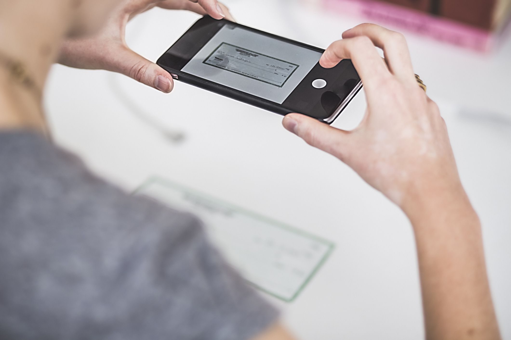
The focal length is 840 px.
Question: If you measured straight from the black smartphone case at (297, 97) to the smartphone at (261, 69) with a ruler, what would you get (inches)?
Answer: Around 1.4 inches

Question: Tell me the actual length of the check on white desk at (251, 240). Give it in inches.
Answer: Around 6.0 inches

